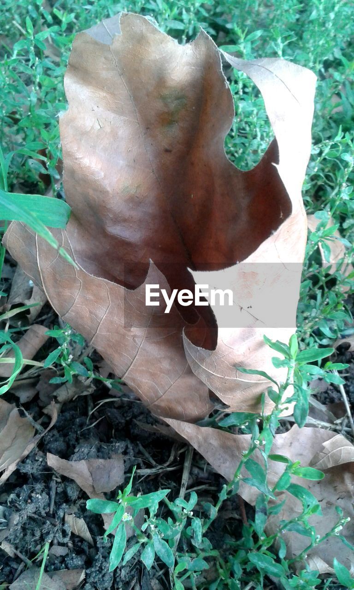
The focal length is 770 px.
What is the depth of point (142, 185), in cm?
37.3
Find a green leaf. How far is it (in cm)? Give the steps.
Pixel: (260, 514)
Edges: (259, 536), (261, 494)
Size in the image = √((261 − 259)² + (536 − 494)²) = 42 px
Real size ≈ 1.9 cm
Distance from the camera = focal length × real size / size in the image = 770 × 1.9 / 42 = 34.8 cm
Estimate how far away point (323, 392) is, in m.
0.439
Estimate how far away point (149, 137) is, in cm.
36.9
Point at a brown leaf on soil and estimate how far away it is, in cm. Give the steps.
Pixel: (173, 212)
Edges: (147, 20), (188, 418)
Size in the image = √((188 − 147)² + (418 − 20)²) = 400 px
Real size ≈ 18.4 cm
Distance from the camera = focal length × real size / size in the image = 770 × 18.4 / 400 = 35.4 cm
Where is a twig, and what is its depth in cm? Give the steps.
Pixel: (185, 471)
Edges: (181, 498), (191, 446)
Size in the image = √((191 − 181)² + (498 − 446)²) = 53 px
Real size ≈ 2.6 cm
Distance from the camera = focal length × real size / size in the image = 770 × 2.6 / 53 = 37.8 cm
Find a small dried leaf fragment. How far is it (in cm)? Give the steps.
Pixel: (91, 473)
Edges: (49, 465), (123, 478)
Size in the image = √((123 − 49)² + (478 − 465)²) = 75 px
Real size ≈ 3.6 cm
Distance from the camera = focal length × real size / size in the image = 770 × 3.6 / 75 = 37.0 cm
